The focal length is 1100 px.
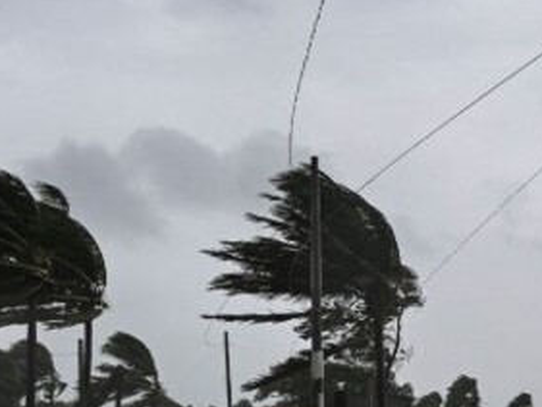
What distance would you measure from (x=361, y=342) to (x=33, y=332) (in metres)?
11.6

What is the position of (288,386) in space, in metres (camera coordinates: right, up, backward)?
(0.98, -10.11, -60.92)

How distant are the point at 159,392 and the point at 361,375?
2250 cm

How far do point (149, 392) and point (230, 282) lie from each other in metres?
32.7

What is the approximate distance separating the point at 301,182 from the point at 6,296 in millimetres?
7980

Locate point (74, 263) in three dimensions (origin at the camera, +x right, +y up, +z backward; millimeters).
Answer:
(-5051, -1547, -28920)

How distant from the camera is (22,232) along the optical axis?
27220mm

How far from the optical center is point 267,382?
32003 mm

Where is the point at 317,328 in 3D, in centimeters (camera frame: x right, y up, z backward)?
(88, -237, -2082)

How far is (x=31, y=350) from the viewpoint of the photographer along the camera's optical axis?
27.8m

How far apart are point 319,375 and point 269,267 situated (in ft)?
34.7

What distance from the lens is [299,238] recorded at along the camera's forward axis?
98.2 ft

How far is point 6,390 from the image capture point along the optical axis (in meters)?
76.5

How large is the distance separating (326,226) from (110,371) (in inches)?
1346

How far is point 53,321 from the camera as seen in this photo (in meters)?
32.0

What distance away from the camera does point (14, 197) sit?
27.4 meters

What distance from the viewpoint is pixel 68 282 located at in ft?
95.5

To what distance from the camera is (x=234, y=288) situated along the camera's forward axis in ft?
100
